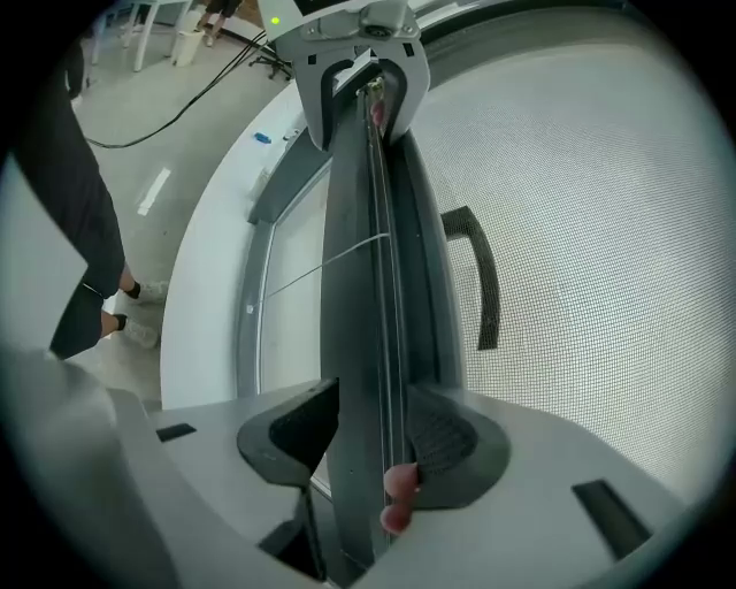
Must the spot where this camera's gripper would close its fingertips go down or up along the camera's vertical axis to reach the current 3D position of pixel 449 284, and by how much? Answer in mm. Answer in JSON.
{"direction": "up", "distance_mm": 60}

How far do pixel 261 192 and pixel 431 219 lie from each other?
67.6 centimetres

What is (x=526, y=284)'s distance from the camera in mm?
124

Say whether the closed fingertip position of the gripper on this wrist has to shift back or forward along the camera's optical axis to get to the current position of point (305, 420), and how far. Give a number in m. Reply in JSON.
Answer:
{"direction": "back", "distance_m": 0.037}

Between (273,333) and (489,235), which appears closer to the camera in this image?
(489,235)

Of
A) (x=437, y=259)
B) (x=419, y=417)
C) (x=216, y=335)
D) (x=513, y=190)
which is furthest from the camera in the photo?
(x=216, y=335)

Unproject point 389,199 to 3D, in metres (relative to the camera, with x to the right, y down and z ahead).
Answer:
(0.016, -0.083, 0.139)

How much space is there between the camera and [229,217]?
58.5 centimetres

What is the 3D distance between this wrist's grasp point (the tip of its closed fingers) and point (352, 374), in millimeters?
23

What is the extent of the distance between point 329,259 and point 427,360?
0.429 ft

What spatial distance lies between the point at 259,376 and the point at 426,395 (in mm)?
716

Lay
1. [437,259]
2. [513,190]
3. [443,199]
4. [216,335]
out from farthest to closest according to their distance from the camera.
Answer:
[216,335] > [443,199] > [513,190] > [437,259]

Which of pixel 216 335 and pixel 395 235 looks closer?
pixel 395 235

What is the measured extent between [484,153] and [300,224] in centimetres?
54.2

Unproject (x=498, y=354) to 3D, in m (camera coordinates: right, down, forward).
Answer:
(0.114, 0.053, 0.130)

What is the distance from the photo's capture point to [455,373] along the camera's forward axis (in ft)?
0.321

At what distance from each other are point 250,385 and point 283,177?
0.764 m

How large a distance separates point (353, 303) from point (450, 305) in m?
0.072

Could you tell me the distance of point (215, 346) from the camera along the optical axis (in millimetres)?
519

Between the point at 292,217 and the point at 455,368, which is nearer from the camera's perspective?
the point at 455,368

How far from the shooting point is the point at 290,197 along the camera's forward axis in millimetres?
568

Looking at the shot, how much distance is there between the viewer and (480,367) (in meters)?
0.139

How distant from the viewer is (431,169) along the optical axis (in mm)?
204

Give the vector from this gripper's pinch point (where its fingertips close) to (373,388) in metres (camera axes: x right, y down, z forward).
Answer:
(0.009, 0.012, 0.006)

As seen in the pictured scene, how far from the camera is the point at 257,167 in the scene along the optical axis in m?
0.661

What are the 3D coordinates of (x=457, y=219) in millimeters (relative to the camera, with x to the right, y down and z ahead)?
(78, -69, 142)

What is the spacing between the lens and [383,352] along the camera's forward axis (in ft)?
0.366
